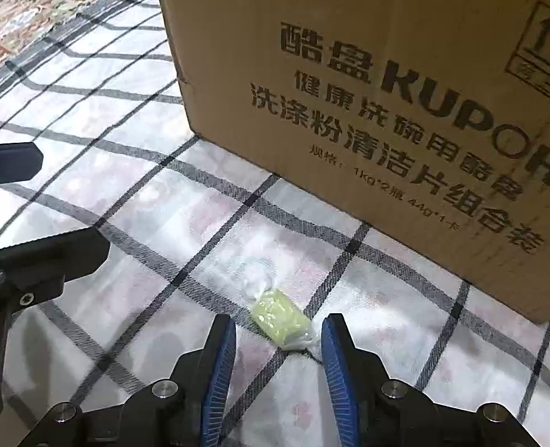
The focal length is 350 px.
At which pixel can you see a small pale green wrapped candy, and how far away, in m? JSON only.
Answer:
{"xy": [280, 320], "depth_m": 0.139}

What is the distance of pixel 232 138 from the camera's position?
0.594ft

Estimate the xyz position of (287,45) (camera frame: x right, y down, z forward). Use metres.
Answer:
(0.004, -0.062, 0.110)

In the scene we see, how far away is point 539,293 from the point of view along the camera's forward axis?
4.86 inches

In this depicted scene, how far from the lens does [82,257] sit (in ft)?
0.34

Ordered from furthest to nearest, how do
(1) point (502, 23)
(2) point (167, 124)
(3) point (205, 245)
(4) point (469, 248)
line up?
(2) point (167, 124) → (3) point (205, 245) → (4) point (469, 248) → (1) point (502, 23)

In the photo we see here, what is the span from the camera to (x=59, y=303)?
15.1 cm

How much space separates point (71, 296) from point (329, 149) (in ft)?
0.48

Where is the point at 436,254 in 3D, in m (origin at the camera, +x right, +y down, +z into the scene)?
(0.078, 0.015, 0.154)

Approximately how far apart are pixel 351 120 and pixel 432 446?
0.352 ft

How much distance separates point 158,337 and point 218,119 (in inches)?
4.42

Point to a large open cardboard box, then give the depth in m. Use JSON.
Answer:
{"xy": [414, 68], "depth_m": 0.089}

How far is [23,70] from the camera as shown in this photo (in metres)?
0.27

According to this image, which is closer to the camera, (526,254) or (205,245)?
(526,254)

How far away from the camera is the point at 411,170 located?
0.12 meters

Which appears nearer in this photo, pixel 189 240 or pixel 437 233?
pixel 437 233

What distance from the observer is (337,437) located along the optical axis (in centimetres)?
12.3

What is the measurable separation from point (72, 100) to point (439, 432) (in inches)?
11.91

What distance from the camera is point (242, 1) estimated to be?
10.3 cm
